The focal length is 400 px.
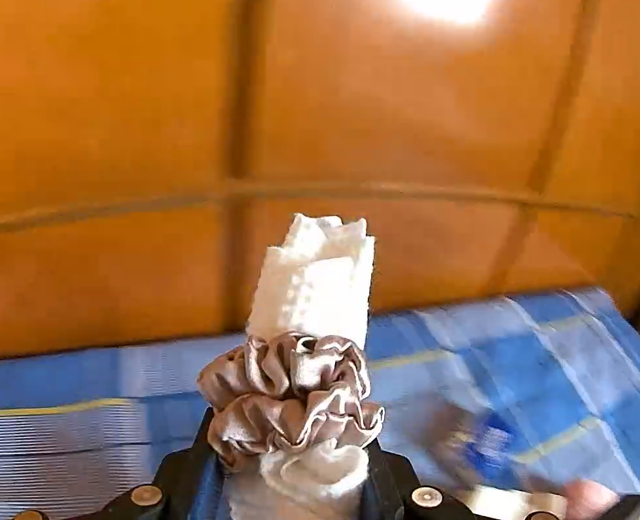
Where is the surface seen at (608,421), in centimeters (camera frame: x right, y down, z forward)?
(39.2, 19.5, 40.2)

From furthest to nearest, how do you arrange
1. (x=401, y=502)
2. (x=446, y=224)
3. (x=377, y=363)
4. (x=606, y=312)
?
(x=606, y=312), (x=446, y=224), (x=377, y=363), (x=401, y=502)

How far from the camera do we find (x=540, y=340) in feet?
1.65

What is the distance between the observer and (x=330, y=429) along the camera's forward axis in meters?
0.09

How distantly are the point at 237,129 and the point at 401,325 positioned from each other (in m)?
0.30

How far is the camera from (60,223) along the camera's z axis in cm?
29.3

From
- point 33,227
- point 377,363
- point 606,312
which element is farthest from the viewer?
point 606,312

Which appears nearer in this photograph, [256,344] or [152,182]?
[256,344]

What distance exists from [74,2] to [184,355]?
0.34 meters

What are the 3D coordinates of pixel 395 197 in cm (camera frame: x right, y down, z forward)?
(7.9, -6.6, 41.3)

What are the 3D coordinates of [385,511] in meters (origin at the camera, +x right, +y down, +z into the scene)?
(0.014, 0.050, 0.069)

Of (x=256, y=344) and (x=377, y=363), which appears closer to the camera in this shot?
(x=256, y=344)

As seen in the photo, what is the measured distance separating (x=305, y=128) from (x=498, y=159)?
0.791 feet

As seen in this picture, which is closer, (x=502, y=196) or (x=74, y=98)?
(x=74, y=98)

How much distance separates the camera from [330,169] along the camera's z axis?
36.7 cm

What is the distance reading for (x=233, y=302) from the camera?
1.378 feet

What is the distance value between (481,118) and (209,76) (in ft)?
0.91

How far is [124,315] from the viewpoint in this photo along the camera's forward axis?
375mm

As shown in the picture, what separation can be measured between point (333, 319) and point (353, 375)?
0.02 metres

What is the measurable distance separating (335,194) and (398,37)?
0.531ft

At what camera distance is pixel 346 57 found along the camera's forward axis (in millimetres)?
305

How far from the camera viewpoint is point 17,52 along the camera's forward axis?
0.654 ft

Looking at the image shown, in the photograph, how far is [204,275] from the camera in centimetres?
38.6
